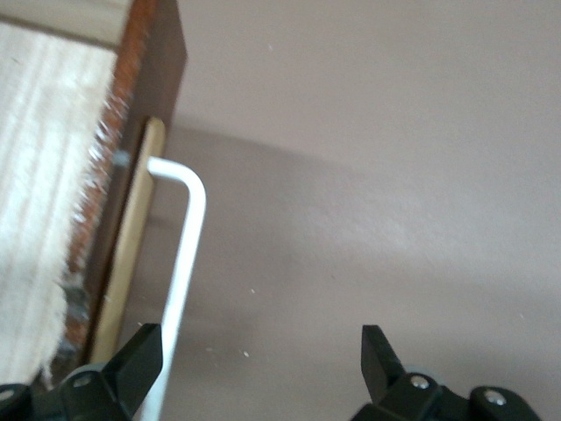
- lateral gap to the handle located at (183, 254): Left: 3.7 cm
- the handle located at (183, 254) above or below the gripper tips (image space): Above
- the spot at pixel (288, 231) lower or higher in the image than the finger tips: Higher
